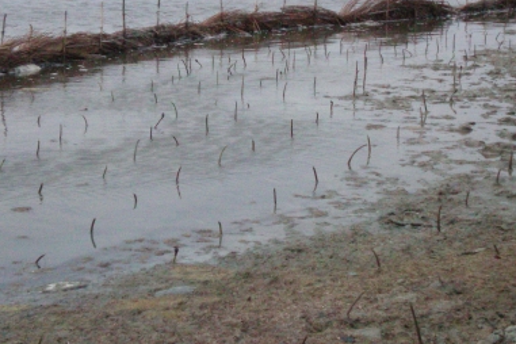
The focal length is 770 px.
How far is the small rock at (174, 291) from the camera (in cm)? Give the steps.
Endpoints: (154, 292), (195, 288)
Real size ≈ 24.7 cm
Size in pixels = √((195 − 154)² + (292 − 288)²) = 41 px
Distance = focal length × real size / size in pixels = 770 × 24.7 / 41 = 463.9 cm
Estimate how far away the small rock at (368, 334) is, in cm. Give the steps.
Endpoints: (351, 333), (382, 333)
Real size ≈ 15.7 cm
Size in pixels = 382 − 351 = 31 px
Distance = focal length × real size / size in pixels = 770 × 15.7 / 31 = 390.0 cm
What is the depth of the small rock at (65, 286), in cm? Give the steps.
Endpoints: (43, 289), (87, 285)
Real size ≈ 28.4 cm
Size in pixels = √((87 − 43)² + (289 − 285)²) = 44 px
Distance = focal length × real size / size in pixels = 770 × 28.4 / 44 = 497.0 cm
